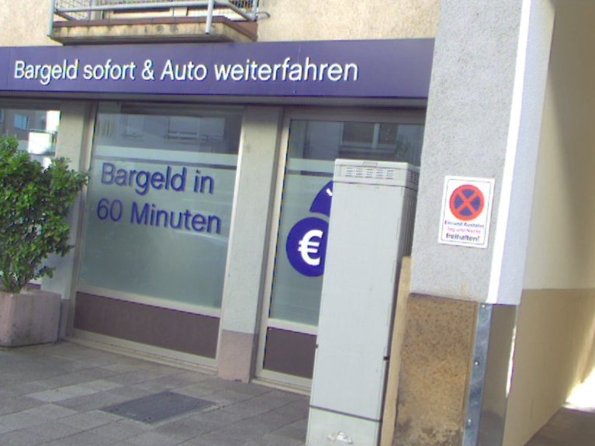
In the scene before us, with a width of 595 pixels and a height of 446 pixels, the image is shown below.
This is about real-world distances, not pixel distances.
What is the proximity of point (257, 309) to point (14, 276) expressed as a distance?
7.95 feet

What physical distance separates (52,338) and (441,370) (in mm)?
4362

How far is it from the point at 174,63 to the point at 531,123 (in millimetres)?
3389

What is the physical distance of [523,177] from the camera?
15.3 ft

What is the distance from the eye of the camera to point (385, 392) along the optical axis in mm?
4863

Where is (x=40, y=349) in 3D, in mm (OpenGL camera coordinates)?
(-2514, -1188, -7332)

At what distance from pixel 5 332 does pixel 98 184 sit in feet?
6.06

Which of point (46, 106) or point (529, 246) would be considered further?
point (46, 106)

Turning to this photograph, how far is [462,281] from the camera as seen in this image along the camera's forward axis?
4670mm

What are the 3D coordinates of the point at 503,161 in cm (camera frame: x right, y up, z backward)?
(121, 34, -460)

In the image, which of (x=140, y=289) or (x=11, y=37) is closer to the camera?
(x=140, y=289)

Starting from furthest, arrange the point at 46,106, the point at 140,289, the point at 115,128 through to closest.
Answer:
the point at 46,106 > the point at 115,128 > the point at 140,289

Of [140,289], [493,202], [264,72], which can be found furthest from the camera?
[140,289]

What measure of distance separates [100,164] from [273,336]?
8.94 ft

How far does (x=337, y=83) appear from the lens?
20.1 feet

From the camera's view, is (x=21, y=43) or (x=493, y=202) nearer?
(x=493, y=202)

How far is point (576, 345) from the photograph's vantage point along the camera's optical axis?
28.7 feet

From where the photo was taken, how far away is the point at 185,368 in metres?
7.10

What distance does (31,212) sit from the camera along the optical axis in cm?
729

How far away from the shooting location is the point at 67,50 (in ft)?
24.2

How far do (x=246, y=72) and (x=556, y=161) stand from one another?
8.53 feet

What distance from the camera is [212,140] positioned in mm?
10457

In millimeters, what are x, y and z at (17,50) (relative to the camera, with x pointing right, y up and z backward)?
(-2834, 1679, -7693)
